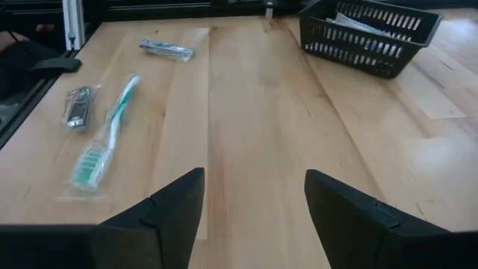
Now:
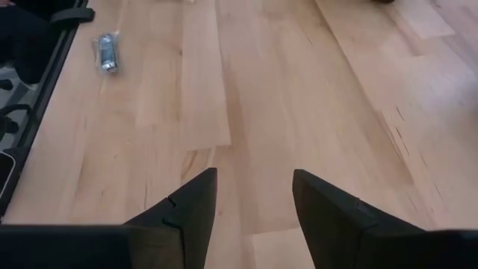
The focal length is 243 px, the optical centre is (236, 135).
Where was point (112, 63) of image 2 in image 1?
[80, 121]
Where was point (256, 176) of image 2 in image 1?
out of view
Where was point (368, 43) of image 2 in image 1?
[373, 120]
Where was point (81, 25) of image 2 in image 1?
[62, 75]
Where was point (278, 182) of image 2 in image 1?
out of view
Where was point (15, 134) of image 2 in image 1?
out of view
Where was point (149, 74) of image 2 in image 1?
[122, 136]
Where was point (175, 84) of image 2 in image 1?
[150, 150]
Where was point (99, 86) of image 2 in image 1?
[60, 146]
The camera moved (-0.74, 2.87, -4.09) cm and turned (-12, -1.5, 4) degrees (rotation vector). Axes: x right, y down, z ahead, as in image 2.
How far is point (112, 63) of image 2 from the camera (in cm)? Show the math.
In image 1: (80, 121)
Lens distortion: small
Corrected for the turn = (80, 121) rotated by (12, 1.5, -4) degrees = (82, 80)
Parallax in x = 82 − 112 = -30 px
Pixels from centre = 82 − 236 = -154 px
Depth = (focal length × move right − pixels from centre × move ahead) / parallax = (243 × (-0.74) − (-154) × (-4.09)) / (-30) = (-179.82 − 629.86) / (-30) = -809.68 / (-30) = 27.0 cm
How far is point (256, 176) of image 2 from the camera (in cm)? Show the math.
In image 1: out of view, so can't triangulate
Estimated depth ≈ 20.1 cm
